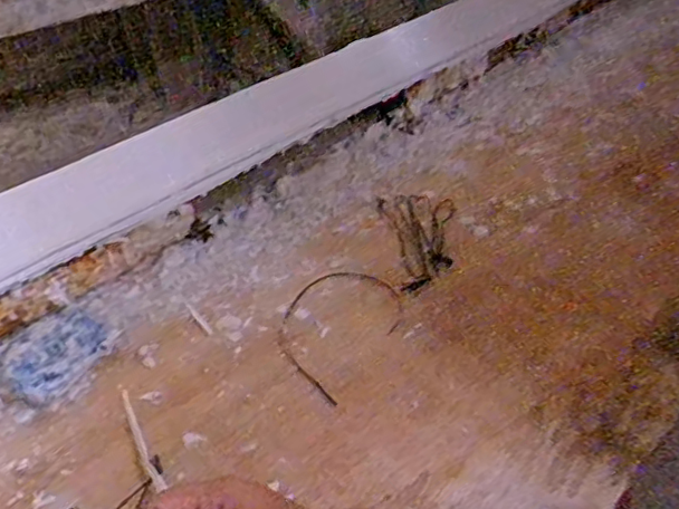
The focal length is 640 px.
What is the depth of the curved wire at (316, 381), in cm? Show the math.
Edges: (377, 276), (300, 374)
Physical size ~ 11.6 cm
Apparent size = sqrt((377 - 300)**2 + (374 - 276)**2) = 125 px
Distance from the camera = focal length * physical size / apparent size = 640 * 11.6 / 125 = 59.4 cm
